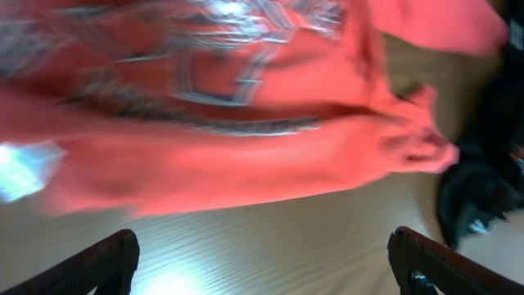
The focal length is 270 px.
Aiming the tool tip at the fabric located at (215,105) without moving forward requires 4 centimetres to the left and 1 centimetre up.
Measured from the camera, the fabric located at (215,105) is 22 centimetres away.
